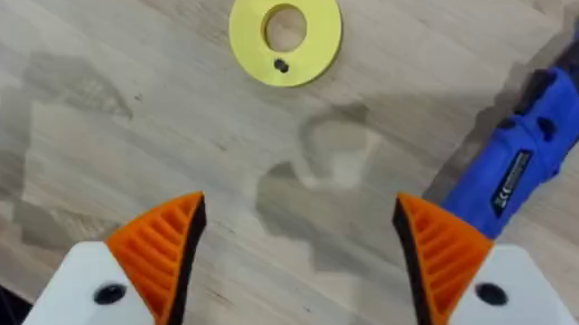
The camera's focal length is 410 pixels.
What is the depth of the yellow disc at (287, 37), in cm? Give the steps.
Actual size: about 8.8 cm
Endpoints: (229, 37), (340, 37)
Apparent size = 340 - 229 = 111 px
Depth = focal length * actual size / apparent size = 410 * 8.8 / 111 = 32.5 cm
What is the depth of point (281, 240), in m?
0.365
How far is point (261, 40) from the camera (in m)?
0.321
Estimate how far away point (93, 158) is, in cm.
37.4
